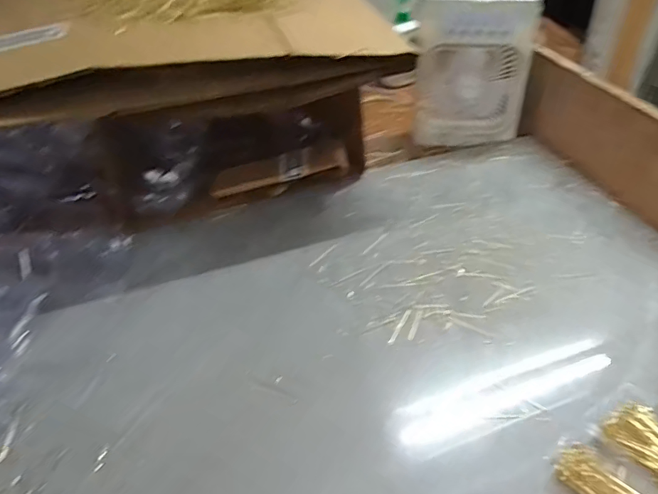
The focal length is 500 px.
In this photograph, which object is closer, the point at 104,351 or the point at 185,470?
the point at 185,470

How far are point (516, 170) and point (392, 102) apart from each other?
1.058 feet

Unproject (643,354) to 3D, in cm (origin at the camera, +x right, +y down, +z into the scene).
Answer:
(33.8, 11.5, 50.8)

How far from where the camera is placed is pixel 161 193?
738 mm

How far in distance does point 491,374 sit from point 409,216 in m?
0.278

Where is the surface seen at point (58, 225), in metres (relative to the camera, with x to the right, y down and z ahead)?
(-0.334, -0.029, 0.664)

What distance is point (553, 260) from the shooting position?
24.56 inches

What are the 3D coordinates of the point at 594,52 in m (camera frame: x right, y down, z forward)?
(0.880, -0.645, 1.539)

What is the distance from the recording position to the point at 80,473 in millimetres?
468

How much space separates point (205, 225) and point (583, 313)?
0.495 meters

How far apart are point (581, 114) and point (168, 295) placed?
0.640 m

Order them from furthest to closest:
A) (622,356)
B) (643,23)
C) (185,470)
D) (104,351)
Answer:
(643,23) → (104,351) → (622,356) → (185,470)

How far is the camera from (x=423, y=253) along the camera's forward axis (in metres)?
0.651

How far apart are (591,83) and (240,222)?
21.33 inches

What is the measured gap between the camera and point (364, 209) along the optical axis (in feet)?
2.357

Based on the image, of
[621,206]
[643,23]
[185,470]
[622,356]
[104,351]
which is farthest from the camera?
[643,23]

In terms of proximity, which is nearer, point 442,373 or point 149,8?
point 442,373

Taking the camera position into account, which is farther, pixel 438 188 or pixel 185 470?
pixel 438 188

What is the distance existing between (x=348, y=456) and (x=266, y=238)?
0.325 meters

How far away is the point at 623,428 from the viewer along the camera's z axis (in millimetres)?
434

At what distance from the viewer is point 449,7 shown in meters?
0.745

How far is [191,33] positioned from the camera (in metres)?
0.660

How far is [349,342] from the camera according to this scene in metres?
0.546
